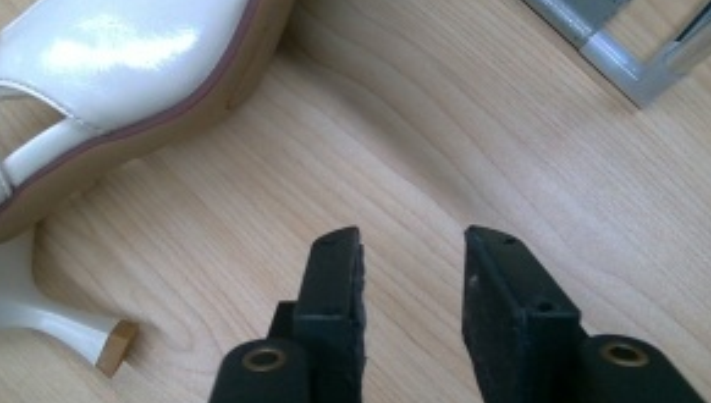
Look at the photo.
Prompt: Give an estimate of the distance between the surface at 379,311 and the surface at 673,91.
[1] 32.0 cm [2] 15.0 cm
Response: [2] 15.0 cm

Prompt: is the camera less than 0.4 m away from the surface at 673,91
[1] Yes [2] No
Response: [1] Yes

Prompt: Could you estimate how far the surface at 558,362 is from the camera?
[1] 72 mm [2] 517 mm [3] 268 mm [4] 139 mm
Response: [1] 72 mm

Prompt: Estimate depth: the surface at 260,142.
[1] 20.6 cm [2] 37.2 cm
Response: [1] 20.6 cm

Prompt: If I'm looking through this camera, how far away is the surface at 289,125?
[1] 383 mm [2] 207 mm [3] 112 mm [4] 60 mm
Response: [2] 207 mm

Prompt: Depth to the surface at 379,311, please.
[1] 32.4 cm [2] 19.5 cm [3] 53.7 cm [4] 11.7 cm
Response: [2] 19.5 cm

